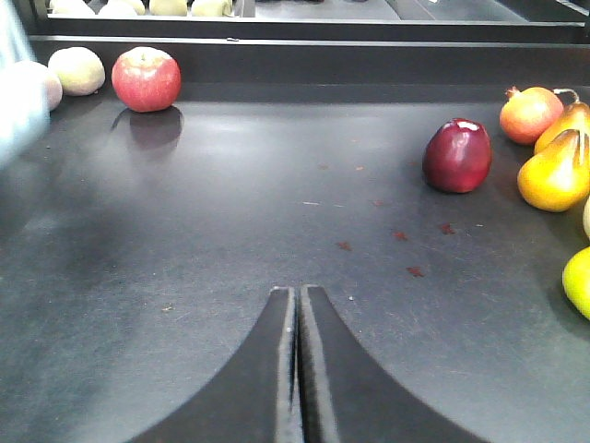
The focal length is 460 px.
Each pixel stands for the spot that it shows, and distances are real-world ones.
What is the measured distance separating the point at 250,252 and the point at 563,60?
713 mm

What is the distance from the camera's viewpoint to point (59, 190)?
21.46 inches

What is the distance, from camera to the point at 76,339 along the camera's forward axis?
1.231ft

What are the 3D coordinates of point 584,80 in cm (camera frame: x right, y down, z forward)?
(54.1, -23.5, 85.2)

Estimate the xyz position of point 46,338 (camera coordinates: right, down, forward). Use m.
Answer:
(-0.202, 0.107, 0.375)

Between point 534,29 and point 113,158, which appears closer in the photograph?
point 113,158

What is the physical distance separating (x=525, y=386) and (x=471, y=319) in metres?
0.068

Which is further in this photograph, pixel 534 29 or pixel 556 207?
pixel 534 29

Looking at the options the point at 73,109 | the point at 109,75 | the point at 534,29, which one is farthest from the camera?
the point at 534,29

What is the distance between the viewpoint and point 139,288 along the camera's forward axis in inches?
16.64

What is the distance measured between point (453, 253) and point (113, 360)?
337 mm

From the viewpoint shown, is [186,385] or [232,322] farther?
[232,322]

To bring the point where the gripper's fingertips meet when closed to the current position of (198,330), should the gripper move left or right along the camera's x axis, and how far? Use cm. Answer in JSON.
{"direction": "left", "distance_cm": 8.1}

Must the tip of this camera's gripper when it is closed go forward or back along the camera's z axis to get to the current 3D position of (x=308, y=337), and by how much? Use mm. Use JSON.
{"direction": "back", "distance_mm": 28}

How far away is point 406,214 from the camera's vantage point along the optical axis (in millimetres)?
529

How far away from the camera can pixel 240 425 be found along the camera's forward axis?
6.1 centimetres

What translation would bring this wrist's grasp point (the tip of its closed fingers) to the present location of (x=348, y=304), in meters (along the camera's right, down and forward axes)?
(0.049, 0.059, 0.296)

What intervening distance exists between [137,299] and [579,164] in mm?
479

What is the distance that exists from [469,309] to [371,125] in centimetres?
36.7

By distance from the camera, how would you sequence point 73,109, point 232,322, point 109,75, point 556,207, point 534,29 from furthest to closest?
point 534,29 > point 109,75 > point 73,109 > point 556,207 > point 232,322

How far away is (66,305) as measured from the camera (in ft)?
1.323

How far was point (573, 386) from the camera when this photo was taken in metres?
0.359

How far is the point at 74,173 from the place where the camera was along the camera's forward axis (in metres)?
0.576

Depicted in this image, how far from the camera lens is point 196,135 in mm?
668

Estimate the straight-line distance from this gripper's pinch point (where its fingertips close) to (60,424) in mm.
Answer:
283

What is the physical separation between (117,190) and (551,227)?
0.506 m

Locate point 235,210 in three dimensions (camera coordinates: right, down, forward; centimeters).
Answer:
(-6.7, 0.4, 52.4)
